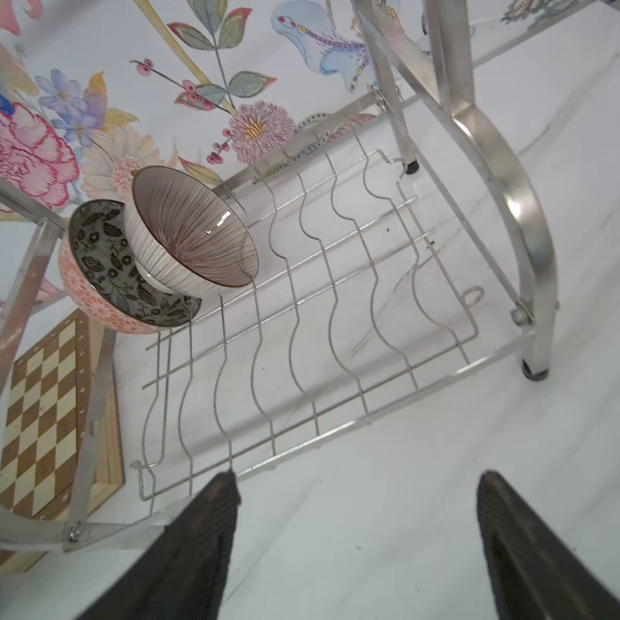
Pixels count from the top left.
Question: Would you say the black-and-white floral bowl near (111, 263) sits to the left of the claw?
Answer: Yes.

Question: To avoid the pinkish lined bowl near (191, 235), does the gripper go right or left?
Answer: right

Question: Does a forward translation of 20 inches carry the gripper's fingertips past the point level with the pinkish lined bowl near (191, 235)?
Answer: Yes.

